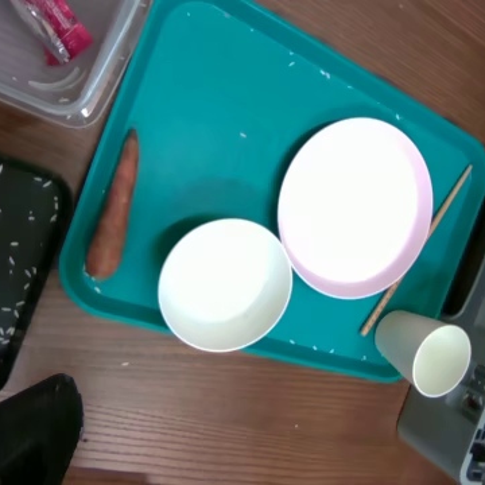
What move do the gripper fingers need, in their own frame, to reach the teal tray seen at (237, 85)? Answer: Left by 4.9 centimetres, then up by 2.7 centimetres, then forward by 35.2 centimetres.
